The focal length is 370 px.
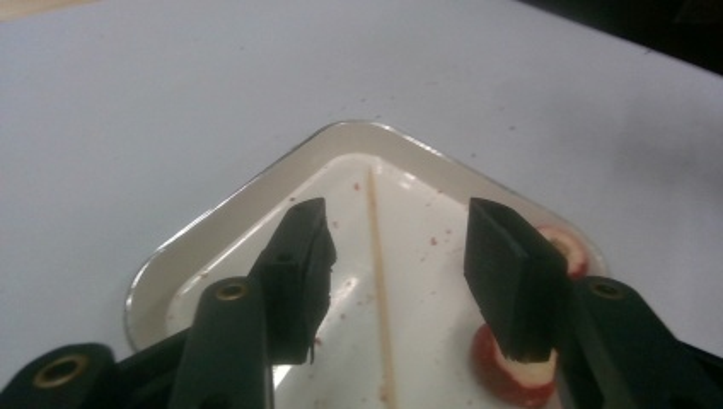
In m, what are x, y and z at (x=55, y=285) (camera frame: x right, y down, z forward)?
(-0.116, 0.031, 0.139)

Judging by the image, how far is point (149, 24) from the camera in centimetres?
26.7

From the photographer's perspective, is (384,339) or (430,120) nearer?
(384,339)

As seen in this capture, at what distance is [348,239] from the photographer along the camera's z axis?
16.8 centimetres

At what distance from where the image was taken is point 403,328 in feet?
0.473

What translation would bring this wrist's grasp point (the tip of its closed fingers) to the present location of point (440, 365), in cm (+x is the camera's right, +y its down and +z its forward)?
(2.0, 5.2, 2.4)

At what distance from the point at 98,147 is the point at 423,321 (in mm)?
179

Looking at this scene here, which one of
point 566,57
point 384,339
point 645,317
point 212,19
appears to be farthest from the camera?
point 566,57

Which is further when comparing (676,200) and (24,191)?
(676,200)

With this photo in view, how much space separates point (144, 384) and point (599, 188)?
0.790ft

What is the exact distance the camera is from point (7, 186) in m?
0.164

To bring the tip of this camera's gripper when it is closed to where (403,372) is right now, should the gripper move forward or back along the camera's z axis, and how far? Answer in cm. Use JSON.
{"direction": "forward", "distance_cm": 2.0}

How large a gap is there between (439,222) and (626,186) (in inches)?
5.20

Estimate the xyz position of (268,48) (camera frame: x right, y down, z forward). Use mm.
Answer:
(-68, -114, 269)

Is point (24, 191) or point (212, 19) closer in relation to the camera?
point (24, 191)

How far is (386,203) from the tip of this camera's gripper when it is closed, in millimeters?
72

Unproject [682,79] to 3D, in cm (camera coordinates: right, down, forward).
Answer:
(29.0, -11.4, 33.2)

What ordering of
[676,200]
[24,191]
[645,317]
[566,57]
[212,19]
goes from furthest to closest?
[566,57]
[212,19]
[676,200]
[24,191]
[645,317]

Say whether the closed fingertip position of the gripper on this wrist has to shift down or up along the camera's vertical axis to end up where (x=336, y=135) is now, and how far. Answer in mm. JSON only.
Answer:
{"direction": "up", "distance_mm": 44}

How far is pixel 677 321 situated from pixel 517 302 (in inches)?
5.95

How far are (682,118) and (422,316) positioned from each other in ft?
0.948

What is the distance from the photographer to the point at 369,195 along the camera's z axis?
0.187 metres

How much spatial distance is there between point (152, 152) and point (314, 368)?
137 mm

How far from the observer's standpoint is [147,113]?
0.207 m

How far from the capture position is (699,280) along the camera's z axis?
185mm

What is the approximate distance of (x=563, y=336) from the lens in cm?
6.9

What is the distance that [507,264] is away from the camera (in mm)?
76
